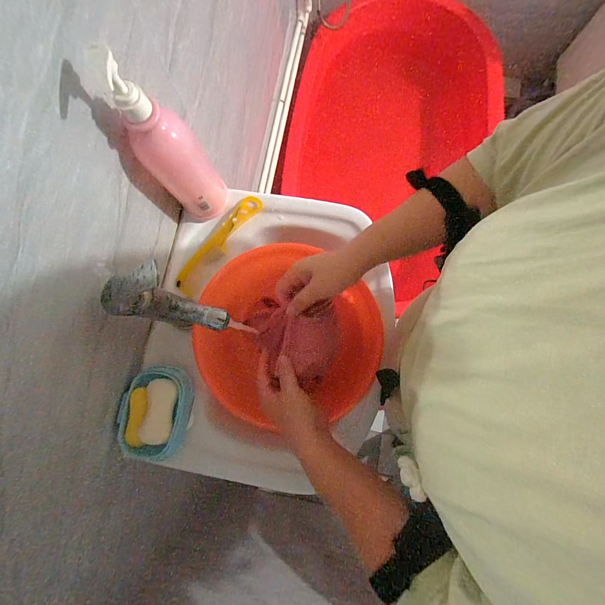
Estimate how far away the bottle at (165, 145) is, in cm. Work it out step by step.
Endpoints: (105, 74), (227, 202)
Real size ≈ 24.6 cm
Apparent size = √((227 − 105)² + (202 − 74)²) = 177 px
Focal length ≈ 310 px
Depth = focal length × real size / apparent size = 310 × 24.6 / 177 = 43.1 cm
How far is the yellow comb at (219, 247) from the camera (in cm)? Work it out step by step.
Endpoints: (256, 197), (179, 290)
Real size ≈ 21.4 cm
Apparent size = √((256 − 179)² + (290 − 197)²) = 121 px
Depth = focal length × real size / apparent size = 310 × 21.4 / 121 = 54.8 cm
